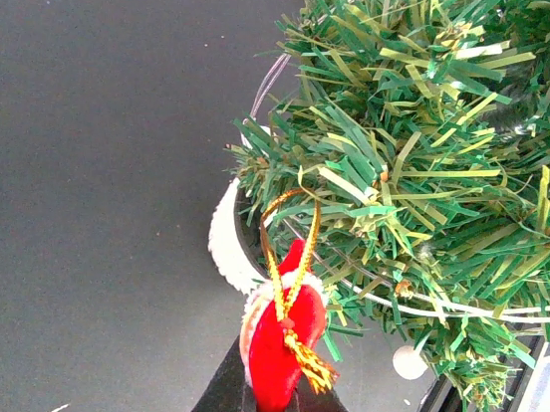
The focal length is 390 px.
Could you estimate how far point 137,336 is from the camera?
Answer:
25.3 cm
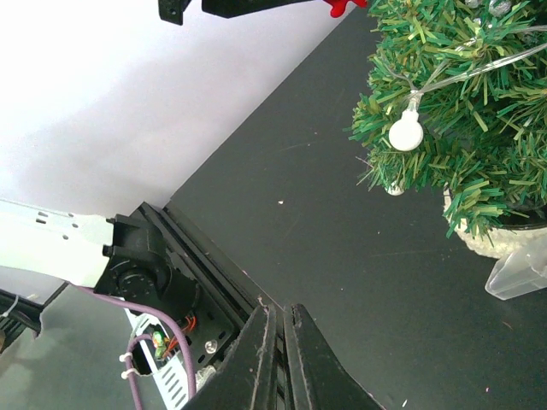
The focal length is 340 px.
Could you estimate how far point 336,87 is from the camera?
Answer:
59.5 cm
